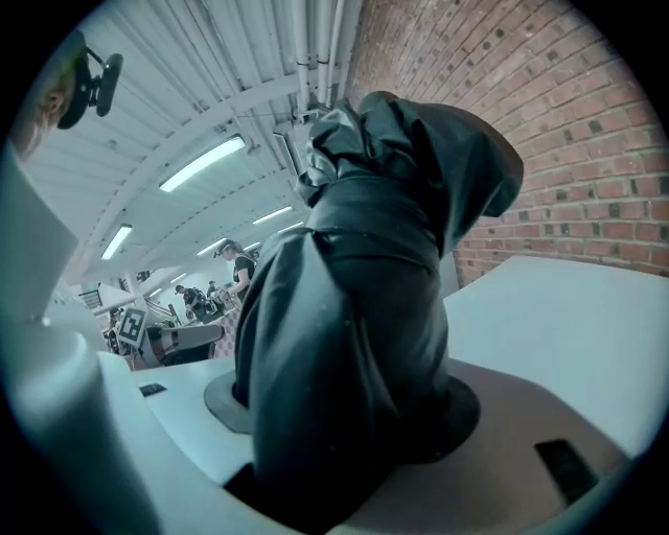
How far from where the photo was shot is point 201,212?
265.5 cm

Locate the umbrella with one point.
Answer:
(355, 304)

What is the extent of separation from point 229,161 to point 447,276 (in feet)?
10.005

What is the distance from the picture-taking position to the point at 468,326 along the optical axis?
320mm

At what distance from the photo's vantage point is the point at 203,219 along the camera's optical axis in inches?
115.84

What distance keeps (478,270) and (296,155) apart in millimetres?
2690

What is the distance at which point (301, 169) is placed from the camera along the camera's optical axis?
2606mm

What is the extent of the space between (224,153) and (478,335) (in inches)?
92.69

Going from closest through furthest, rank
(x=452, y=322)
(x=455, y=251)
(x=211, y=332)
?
(x=211, y=332) < (x=452, y=322) < (x=455, y=251)

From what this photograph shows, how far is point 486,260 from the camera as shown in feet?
2.114

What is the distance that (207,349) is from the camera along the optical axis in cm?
19.5

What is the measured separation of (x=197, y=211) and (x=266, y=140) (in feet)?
7.063

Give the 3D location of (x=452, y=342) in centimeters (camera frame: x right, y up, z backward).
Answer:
(26.6, -17.7, -30.6)

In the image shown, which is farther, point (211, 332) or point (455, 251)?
point (455, 251)

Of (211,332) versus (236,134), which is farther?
(236,134)

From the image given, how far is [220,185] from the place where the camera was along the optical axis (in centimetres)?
226.6

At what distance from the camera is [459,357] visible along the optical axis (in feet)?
0.845

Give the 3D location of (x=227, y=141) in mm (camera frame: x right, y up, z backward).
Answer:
(-1157, 1300, -1158)
